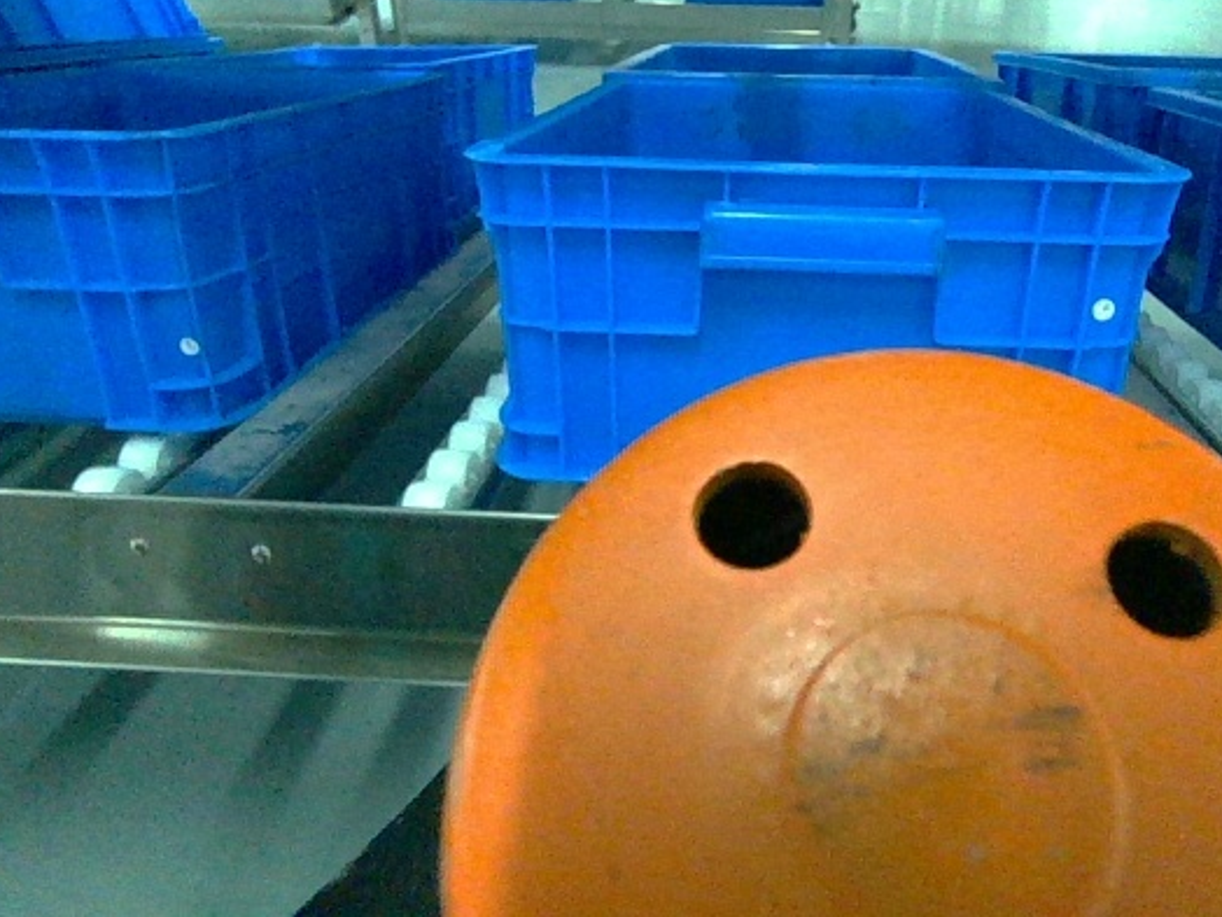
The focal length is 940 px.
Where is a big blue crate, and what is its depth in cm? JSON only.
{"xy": [700, 234], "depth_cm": 40.4}
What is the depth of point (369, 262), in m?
0.683
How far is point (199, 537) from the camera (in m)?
0.425
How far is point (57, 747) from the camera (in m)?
0.768
